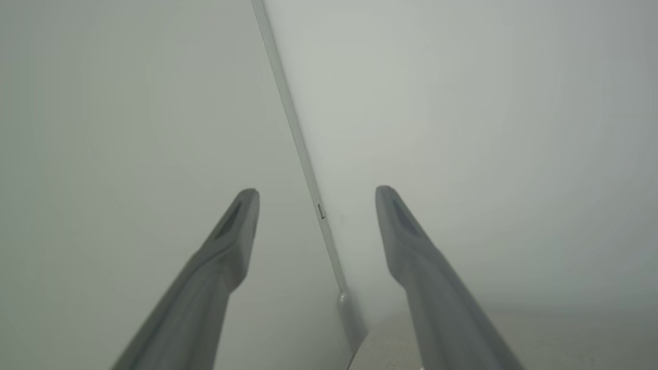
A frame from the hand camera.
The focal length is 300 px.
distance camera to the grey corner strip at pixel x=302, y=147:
61.0 cm
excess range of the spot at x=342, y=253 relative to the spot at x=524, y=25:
31.9 cm
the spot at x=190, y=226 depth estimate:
41.5 cm
